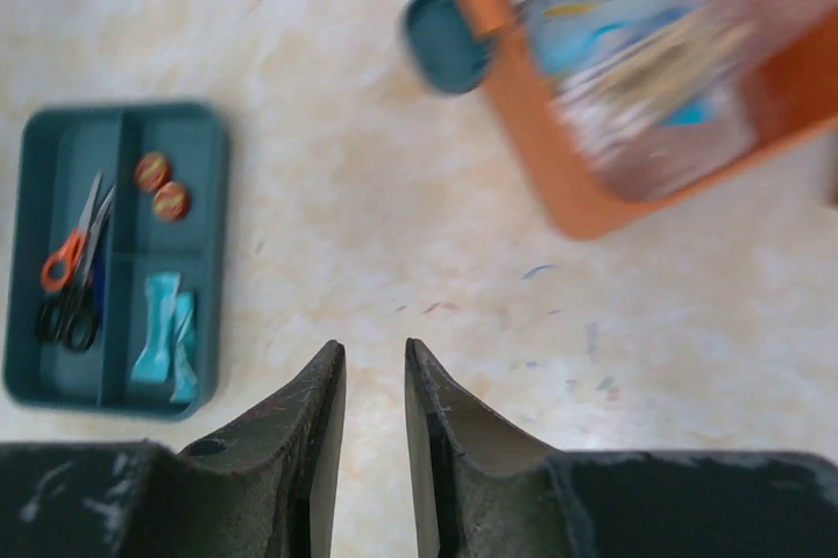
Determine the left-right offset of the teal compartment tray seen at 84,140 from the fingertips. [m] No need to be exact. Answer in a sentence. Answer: The lateral shift required before the jaws line up with the teal compartment tray seen at 84,140 is 0.23 m to the left.
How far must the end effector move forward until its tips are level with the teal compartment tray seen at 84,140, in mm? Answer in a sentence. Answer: The teal compartment tray seen at 84,140 lies ahead of the gripper tips, along the gripper axis, by 250 mm.
